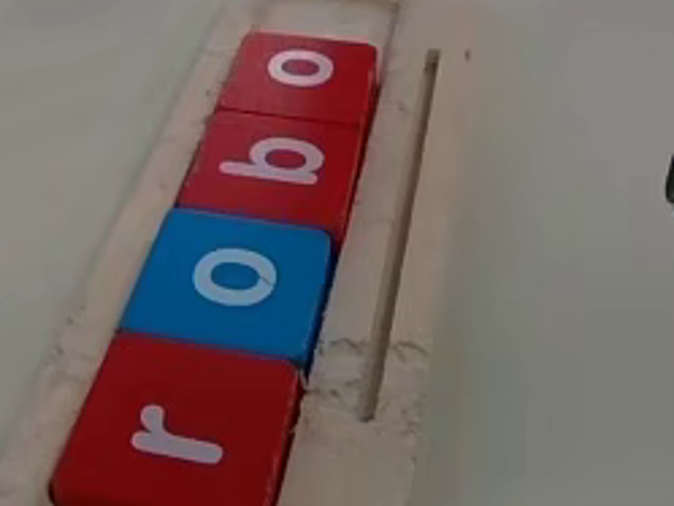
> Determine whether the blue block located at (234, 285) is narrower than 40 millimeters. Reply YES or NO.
YES
